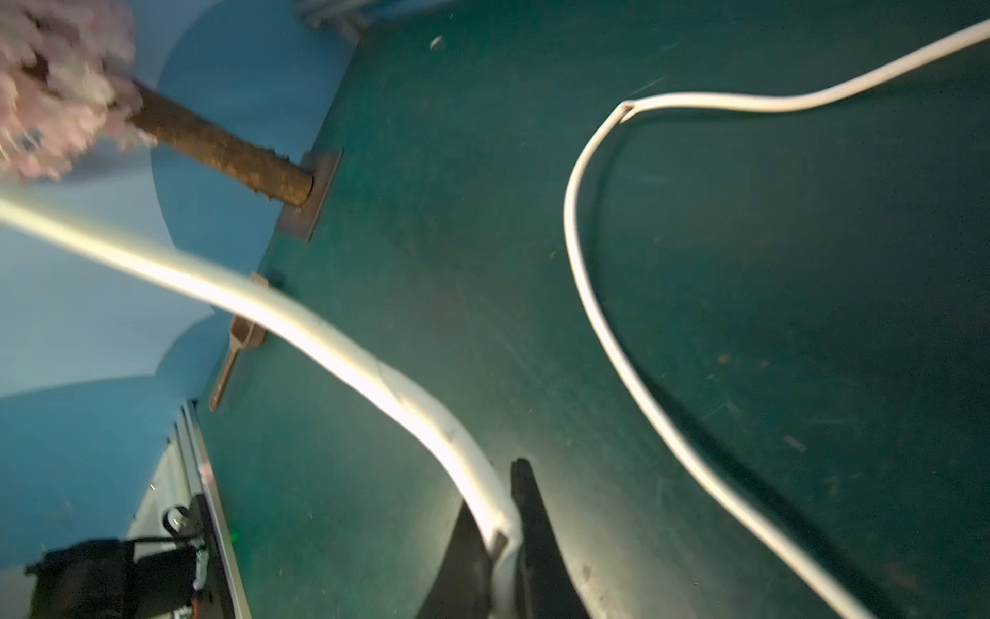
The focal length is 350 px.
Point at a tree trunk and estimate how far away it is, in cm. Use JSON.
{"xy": [273, 177], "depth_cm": 53.3}
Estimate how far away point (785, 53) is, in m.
0.21
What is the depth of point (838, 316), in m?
0.17
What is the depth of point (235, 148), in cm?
49.2
